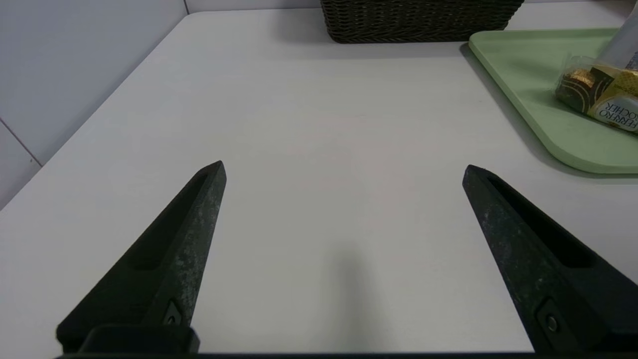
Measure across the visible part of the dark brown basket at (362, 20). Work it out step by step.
True size ≈ 23.4 cm
Edge pixels: (325, 21), (508, 21)
Apparent size = 508 − 325 = 183 px
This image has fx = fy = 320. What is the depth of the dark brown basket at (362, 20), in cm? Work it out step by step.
Distance = focal length × true size ÷ apparent size = 320 × 23.4 ÷ 183 = 40.9 cm
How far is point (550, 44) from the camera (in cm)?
40.8
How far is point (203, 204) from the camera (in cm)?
9.9
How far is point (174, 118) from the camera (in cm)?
32.2
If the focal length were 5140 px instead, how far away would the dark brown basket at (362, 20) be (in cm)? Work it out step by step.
Distance = focal length × true size ÷ apparent size = 5140 × 23.4 ÷ 183 = 657.2 cm
